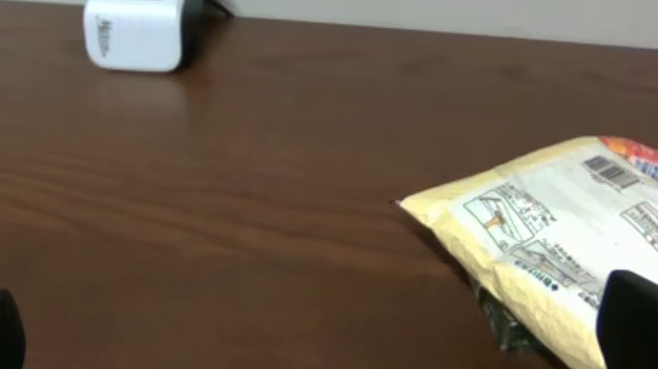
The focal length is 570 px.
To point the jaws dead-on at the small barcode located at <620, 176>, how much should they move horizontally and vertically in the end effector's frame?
6.6 inches to the right, 3.0 inches down
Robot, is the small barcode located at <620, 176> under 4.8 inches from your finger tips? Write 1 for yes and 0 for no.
0
